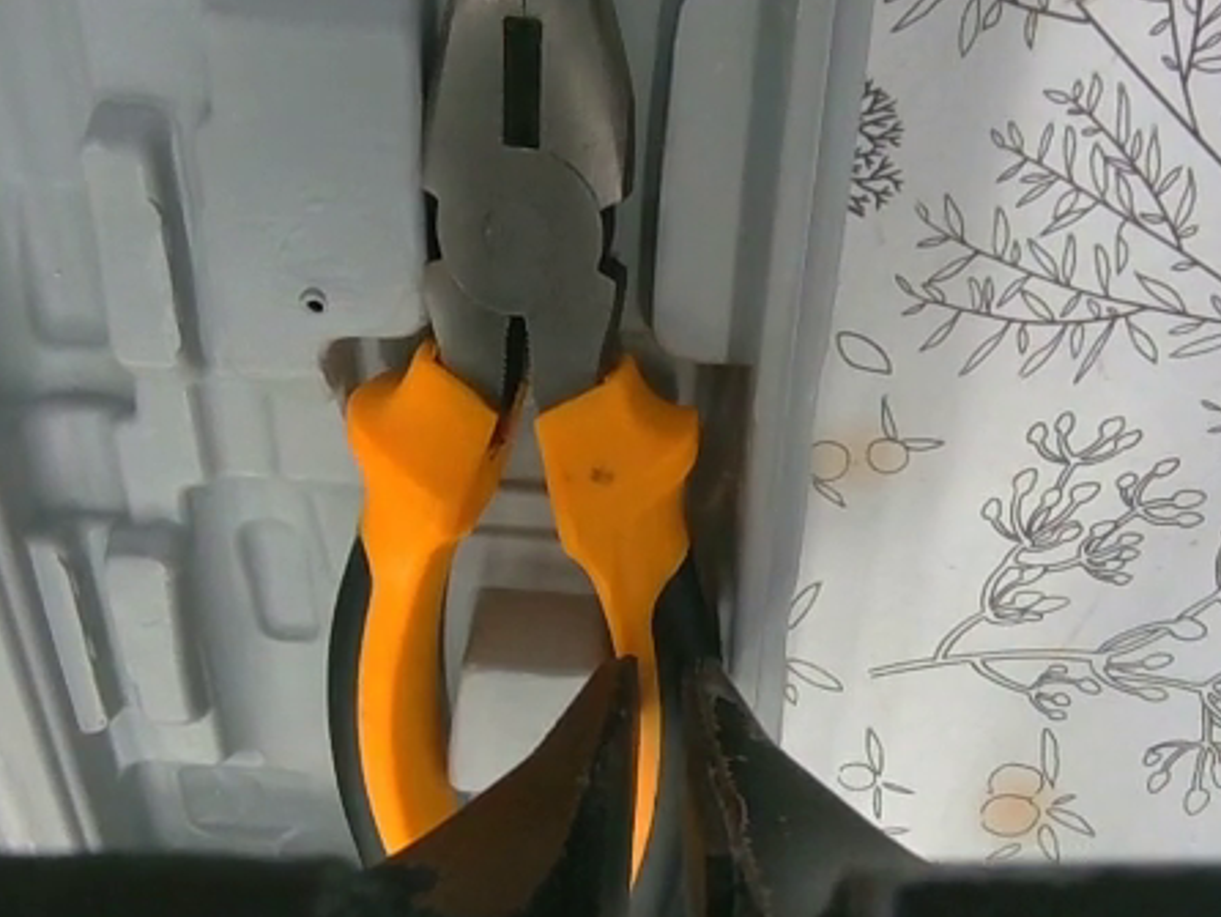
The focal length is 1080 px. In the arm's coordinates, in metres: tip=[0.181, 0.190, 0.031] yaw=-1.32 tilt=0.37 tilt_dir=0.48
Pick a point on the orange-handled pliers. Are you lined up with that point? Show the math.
Orange-handled pliers: pixel (529, 135)
Going straight down, the gripper lands at: (675, 575)
Error right in the image ≈ -0.015 m
Error up in the image ≈ 0.070 m
Image right, in the arm's axes = (cos(yaw), sin(yaw)) = (cos(-1.32), sin(-1.32)) = (0.248, -0.969)
Image up, in the arm's axes = (-sin(yaw), cos(yaw)) = (0.969, 0.248)
Move = error right × image right + error up × image up = -0.015 × (0.248, -0.969) + 0.070 × (0.969, 0.248) = (0.064, 0.032) m
Target = tip + move = (0.181, 0.190) + (0.064, 0.032) = (0.245, 0.222) m
Length of the move = √(0.064² + 0.032²) = 0.072 m
Lined up (within 0.02 m)? 0.072 ≥ 0.02, so no
